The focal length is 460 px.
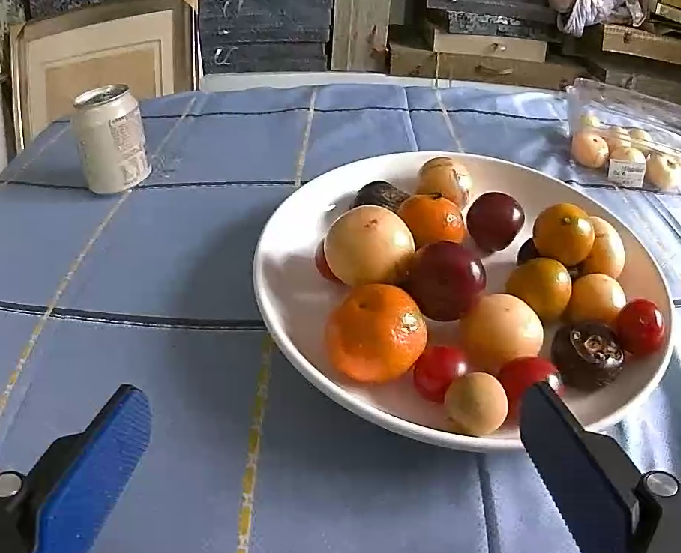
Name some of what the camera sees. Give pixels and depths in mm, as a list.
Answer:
- white plate (274,303): 235 mm
- drink can (109,141): 344 mm

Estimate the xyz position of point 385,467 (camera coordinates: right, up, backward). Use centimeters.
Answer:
(2.1, -8.8, -19.9)

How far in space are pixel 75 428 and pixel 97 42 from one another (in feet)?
4.130

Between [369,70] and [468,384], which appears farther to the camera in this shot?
[369,70]

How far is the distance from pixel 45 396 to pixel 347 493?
0.575ft

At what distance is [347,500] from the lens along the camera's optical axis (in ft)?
0.615

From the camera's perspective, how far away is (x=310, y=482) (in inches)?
7.61

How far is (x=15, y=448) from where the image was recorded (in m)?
0.190

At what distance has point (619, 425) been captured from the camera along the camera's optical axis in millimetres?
205

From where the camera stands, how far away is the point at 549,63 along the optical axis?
117.0 cm

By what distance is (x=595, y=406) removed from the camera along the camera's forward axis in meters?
0.197

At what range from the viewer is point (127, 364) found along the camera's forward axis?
0.788ft

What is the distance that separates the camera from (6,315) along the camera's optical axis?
260 millimetres

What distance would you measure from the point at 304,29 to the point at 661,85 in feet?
3.653

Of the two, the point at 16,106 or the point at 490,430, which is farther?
the point at 16,106

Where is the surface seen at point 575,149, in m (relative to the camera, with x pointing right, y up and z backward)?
(0.244, 0.129, -0.421)

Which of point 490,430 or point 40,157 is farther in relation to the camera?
point 40,157
